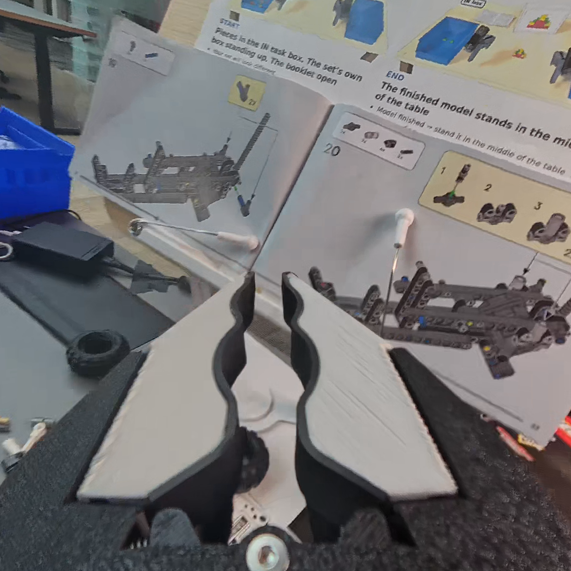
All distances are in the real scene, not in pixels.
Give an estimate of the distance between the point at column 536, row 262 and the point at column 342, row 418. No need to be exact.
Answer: Straight line: 18 centimetres.
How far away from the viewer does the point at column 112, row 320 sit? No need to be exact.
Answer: Looks like 43 centimetres.
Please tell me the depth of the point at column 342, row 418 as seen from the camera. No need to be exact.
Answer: Approximately 8 centimetres.
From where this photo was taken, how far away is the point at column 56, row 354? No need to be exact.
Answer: I'd estimate 36 centimetres.
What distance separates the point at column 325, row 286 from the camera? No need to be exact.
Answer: Close to 24 centimetres.
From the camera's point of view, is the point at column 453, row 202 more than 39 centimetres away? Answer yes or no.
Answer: No.
